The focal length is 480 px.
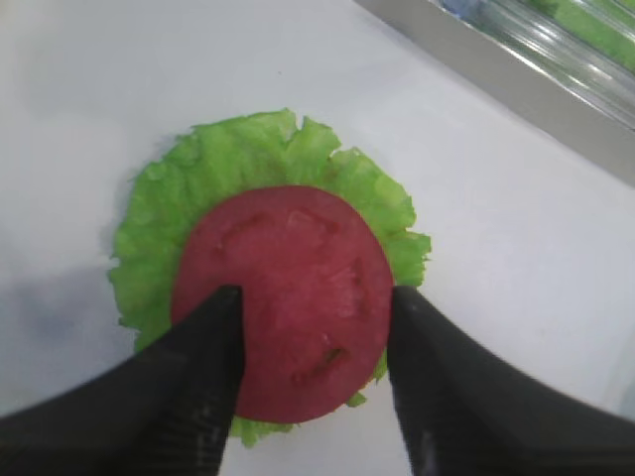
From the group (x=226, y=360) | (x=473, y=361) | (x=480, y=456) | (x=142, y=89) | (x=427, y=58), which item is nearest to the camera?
(x=480, y=456)

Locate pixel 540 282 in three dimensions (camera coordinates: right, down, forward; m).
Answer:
(0.100, 0.027, 0.221)

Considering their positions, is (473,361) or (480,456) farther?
(473,361)

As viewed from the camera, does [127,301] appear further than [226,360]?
Yes

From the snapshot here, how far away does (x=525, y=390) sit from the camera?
0.071 metres

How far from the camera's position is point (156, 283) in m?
0.174

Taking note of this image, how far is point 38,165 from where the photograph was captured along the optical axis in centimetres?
18.7

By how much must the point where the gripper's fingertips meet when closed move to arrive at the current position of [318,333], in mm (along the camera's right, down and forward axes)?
(0, 4, 4)

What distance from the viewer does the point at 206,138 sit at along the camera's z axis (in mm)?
175

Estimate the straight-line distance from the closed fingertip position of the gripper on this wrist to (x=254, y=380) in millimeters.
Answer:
23

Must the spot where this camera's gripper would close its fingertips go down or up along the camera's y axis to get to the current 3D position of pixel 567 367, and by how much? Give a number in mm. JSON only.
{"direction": "down", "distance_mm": 40}

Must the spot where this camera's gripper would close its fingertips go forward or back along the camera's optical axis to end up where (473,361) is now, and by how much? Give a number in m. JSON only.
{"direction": "back", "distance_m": 0.041}

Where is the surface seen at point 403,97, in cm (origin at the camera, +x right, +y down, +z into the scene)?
(3.7, -5.5, 21.4)

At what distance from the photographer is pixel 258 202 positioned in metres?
0.139

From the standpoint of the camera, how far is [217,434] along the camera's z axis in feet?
0.319

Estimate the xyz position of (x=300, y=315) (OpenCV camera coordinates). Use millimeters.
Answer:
(-5, 24, 126)

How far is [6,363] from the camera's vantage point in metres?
0.182

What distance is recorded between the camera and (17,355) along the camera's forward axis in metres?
0.183

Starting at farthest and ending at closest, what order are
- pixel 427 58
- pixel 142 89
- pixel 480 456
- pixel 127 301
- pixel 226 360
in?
pixel 427 58 → pixel 142 89 → pixel 127 301 → pixel 226 360 → pixel 480 456

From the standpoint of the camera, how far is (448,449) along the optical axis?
0.245 ft

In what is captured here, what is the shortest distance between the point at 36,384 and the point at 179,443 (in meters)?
0.145

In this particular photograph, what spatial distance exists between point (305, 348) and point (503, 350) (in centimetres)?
12.7

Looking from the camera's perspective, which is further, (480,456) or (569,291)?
(569,291)

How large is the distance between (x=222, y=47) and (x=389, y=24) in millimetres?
73

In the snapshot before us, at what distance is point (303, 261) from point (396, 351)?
3.4 cm

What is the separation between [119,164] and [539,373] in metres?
0.201

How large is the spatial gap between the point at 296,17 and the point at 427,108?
0.069 meters
